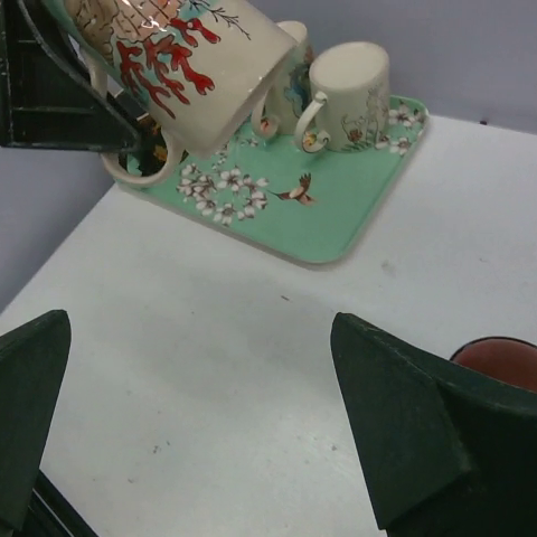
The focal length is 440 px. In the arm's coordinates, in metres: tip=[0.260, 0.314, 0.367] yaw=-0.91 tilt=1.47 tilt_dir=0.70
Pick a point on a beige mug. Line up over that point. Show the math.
Beige mug: at (197, 60)
Going straight down, the gripper lands at: (329, 482)
Error right in the image ≈ -0.002 m
Error up in the image ≈ 0.156 m
Image right, in the arm's axes = (cos(yaw), sin(yaw)) = (cos(-0.91), sin(-0.91)) = (0.614, -0.790)
Image up, in the arm's axes = (-sin(yaw), cos(yaw)) = (0.790, 0.614)
Move = error right × image right + error up × image up = -0.002 × (0.614, -0.790) + 0.156 × (0.790, 0.614) = (0.122, 0.097) m
New position = tip + move = (0.260, 0.314) + (0.122, 0.097) = (0.382, 0.411) m
Length of the move = √(0.122² + 0.097²) = 0.156 m
Lined up before the move (within 0.02 m)? 0.156 ≥ 0.02, so no
